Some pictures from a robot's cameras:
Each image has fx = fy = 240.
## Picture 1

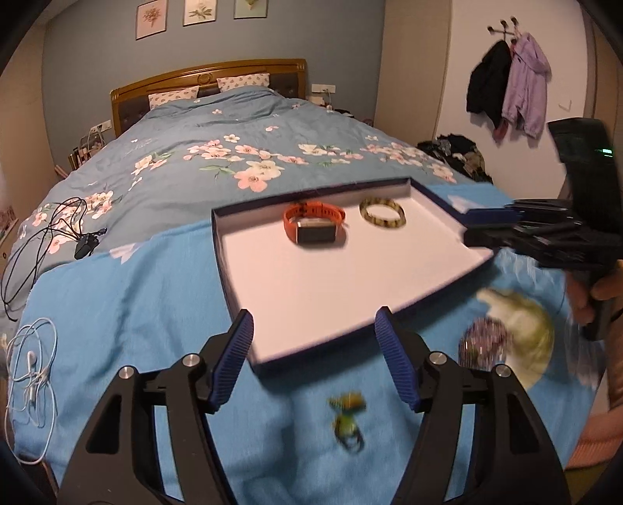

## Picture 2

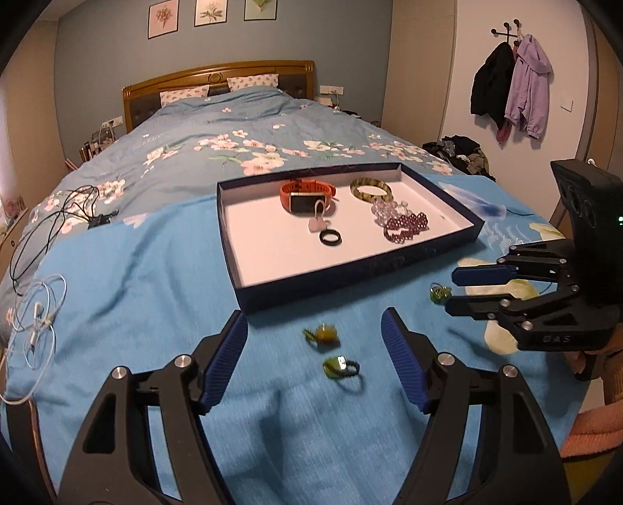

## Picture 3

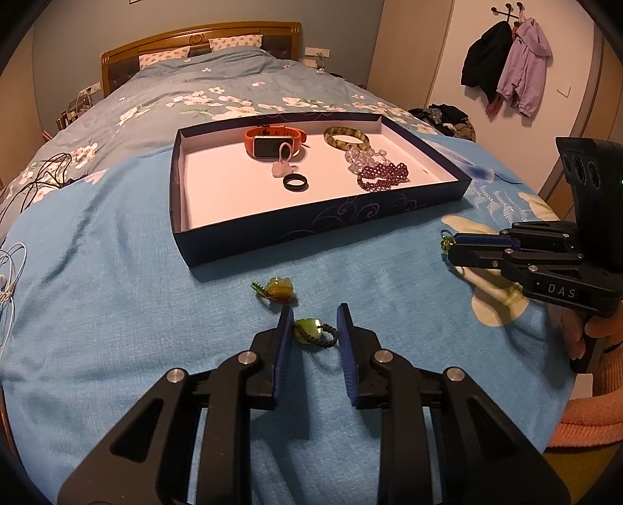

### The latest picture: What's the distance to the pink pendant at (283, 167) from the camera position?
Close to 220 mm.

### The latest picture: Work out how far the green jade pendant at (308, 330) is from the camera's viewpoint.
About 120 mm.

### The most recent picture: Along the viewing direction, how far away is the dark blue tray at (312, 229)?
Its depth is about 173 mm.

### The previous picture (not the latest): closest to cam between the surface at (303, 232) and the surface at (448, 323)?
The surface at (448, 323) is closer.

